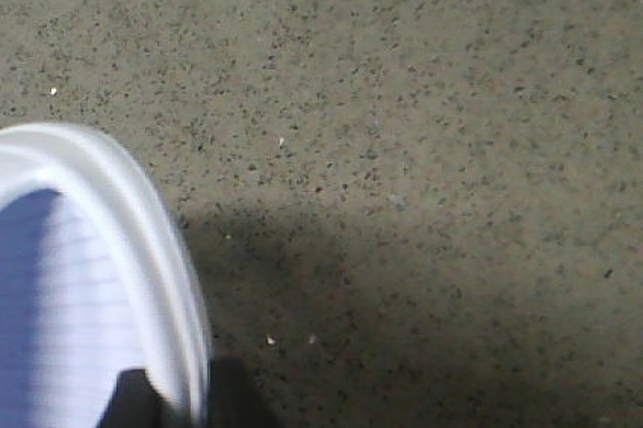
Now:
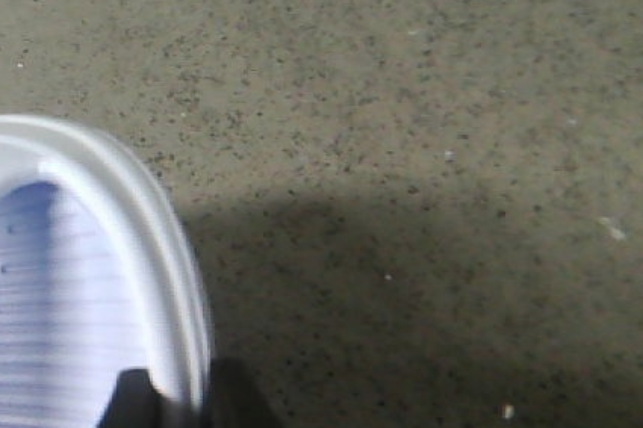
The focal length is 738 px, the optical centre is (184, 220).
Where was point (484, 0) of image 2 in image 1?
[315, 19]
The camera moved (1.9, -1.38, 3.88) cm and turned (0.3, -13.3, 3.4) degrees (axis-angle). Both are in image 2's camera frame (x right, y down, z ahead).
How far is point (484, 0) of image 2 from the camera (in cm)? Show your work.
Match in image 1: (315, 19)
Lens distortion: small
With the camera's turn undone = (315, 19) rotated by (-0.3, 13.3, -3.4) degrees = (489, -4)
Shift in x = 489 - 484 = 5 px, too small to triangulate
Depth ≈ 27.4 cm
